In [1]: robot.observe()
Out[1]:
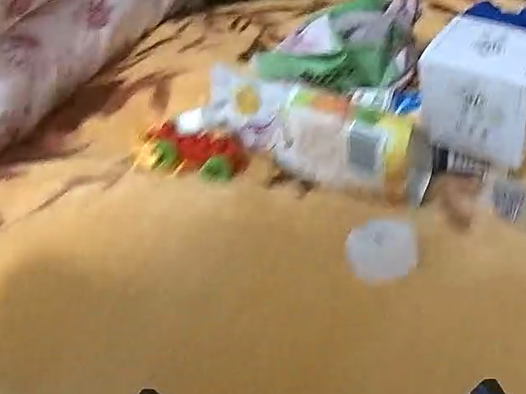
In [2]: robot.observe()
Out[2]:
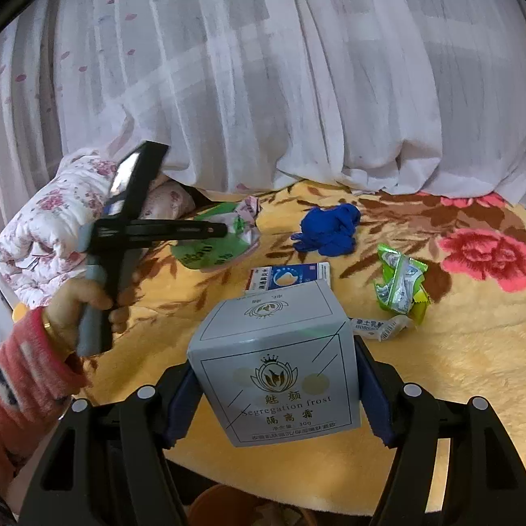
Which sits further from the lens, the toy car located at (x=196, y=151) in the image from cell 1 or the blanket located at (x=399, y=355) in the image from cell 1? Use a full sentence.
As for the blanket located at (x=399, y=355) in the image from cell 1 and the toy car located at (x=196, y=151) in the image from cell 1, the farther away is the toy car.
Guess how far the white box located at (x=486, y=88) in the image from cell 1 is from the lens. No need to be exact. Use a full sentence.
Looking through the camera, the white box located at (x=486, y=88) in the image from cell 1 is about 0.25 m away.
